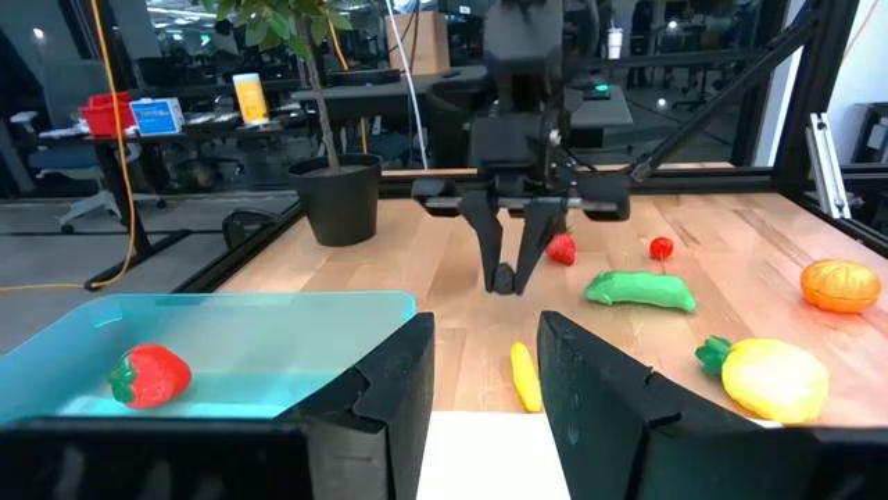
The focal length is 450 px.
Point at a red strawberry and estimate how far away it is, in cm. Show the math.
Location: (149, 379)
Opposite edges: (124, 355), (169, 399)
Apparent span = sqrt((169 - 124)**2 + (399 - 355)**2) = 63 px
True span ~ 4.4 cm
Distance from the camera = focal length * true span / apparent span = 450 * 4.4 / 63 = 31.4 cm
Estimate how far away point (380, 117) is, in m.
1.16
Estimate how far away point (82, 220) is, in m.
3.62
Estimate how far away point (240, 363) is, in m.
0.36
